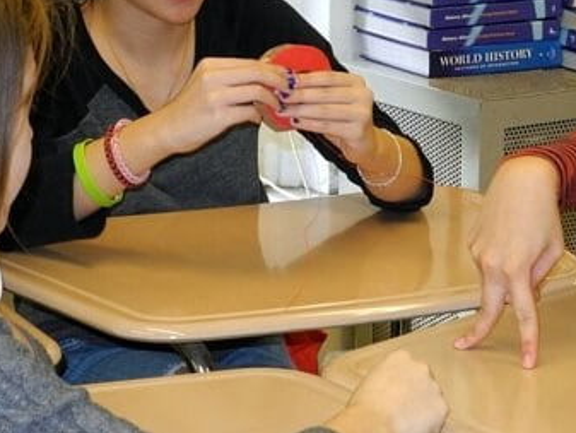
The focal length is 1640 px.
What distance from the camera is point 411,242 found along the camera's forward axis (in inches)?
85.7

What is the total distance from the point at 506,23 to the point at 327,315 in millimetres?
1455

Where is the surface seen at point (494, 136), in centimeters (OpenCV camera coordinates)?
(39, -15, 303)

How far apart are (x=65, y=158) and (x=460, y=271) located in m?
0.54

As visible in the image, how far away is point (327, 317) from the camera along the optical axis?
1877 mm

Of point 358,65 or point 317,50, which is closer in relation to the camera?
point 317,50

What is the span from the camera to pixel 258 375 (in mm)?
1711

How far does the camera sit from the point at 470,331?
1799mm

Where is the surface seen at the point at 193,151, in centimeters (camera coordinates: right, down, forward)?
(-14, -10, 242)

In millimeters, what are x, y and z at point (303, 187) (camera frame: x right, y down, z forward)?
(33, -62, 3488)

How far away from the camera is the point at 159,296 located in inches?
76.7

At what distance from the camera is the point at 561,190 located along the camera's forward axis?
6.15 ft

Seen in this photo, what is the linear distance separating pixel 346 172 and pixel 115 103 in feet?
1.16

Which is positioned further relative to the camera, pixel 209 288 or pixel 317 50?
pixel 317 50

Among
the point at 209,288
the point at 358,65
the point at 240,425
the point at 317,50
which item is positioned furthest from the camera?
the point at 358,65

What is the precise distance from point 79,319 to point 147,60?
0.65m

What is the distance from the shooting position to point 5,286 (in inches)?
81.5

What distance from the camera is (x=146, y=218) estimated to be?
2.30 metres

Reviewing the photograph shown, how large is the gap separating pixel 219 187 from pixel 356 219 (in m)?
0.28

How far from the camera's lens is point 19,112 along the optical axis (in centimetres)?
133

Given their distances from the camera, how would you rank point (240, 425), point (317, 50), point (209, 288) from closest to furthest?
point (240, 425) → point (209, 288) → point (317, 50)

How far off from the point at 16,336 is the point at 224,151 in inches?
48.3

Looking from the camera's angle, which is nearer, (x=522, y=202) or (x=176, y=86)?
(x=522, y=202)
